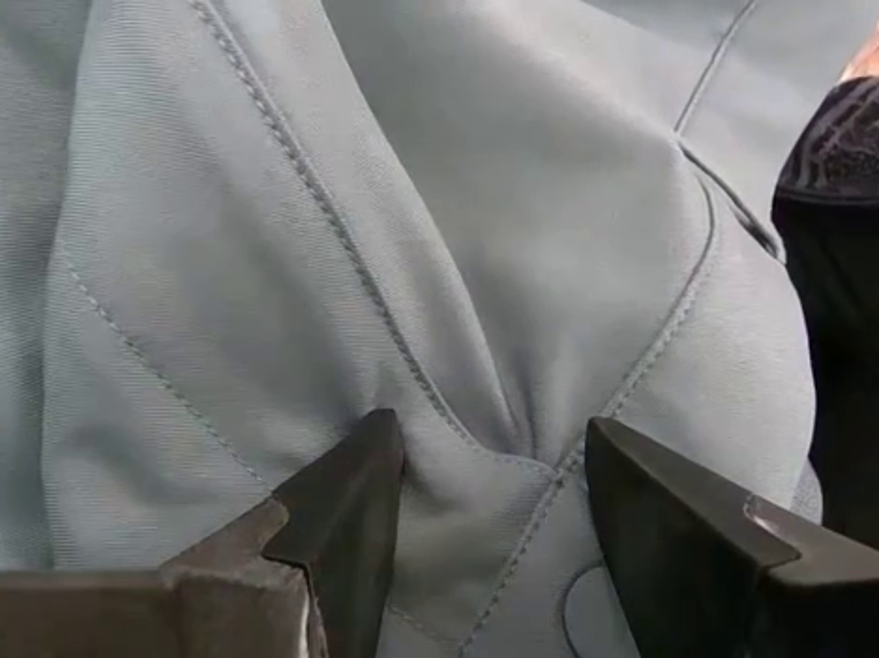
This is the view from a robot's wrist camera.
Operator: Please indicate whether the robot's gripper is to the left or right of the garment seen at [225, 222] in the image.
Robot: Right.
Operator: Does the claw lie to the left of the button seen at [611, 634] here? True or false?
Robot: True.
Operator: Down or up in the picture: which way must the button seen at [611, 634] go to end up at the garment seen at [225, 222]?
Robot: Up.
